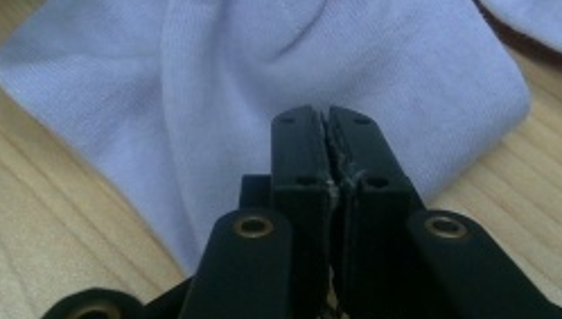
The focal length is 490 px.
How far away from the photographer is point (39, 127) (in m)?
0.12

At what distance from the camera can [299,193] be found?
0.237 ft

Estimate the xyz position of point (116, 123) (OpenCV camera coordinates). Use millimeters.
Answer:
(-38, -8, 113)

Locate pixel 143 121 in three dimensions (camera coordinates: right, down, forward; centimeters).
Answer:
(-3.2, -0.9, 11.4)

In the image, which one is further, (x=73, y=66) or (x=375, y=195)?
(x=73, y=66)

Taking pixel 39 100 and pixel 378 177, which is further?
pixel 39 100

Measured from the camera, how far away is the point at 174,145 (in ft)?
0.31

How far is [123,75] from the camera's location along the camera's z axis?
11.6 centimetres

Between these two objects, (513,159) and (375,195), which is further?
(513,159)

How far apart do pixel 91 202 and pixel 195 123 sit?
0.04 metres

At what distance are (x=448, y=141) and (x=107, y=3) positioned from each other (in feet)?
0.30

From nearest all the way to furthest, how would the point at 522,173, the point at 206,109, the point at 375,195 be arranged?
the point at 375,195, the point at 206,109, the point at 522,173

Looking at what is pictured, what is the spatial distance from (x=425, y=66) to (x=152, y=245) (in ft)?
0.23

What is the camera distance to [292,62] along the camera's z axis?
0.10m

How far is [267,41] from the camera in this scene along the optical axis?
0.329ft

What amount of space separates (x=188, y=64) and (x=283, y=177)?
35 mm

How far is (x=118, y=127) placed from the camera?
0.11 m

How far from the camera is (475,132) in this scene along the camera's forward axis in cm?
11.0

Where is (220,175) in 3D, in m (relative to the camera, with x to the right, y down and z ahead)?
(-0.012, 0.003, 0.093)

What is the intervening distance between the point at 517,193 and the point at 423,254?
2.62 inches

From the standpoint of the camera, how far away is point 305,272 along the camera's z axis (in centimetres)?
7.6

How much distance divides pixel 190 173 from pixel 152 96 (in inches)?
1.23

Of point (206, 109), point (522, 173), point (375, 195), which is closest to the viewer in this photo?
point (375, 195)
